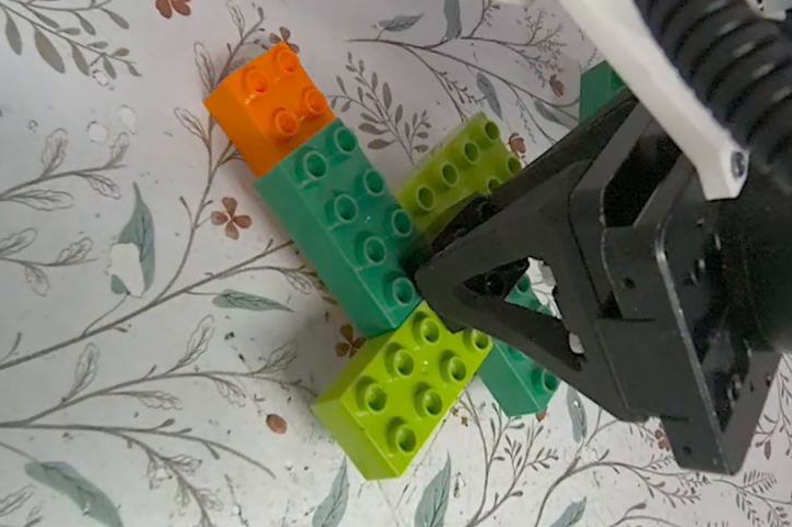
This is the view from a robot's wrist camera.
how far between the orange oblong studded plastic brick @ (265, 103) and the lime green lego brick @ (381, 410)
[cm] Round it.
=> 11 cm
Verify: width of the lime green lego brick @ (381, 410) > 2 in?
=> no
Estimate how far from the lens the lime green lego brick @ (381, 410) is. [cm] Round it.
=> 23 cm
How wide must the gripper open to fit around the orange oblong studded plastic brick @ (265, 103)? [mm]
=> 34 mm
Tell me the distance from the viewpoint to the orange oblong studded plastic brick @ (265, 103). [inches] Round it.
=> 10 in
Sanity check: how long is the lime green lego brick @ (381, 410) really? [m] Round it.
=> 0.05 m
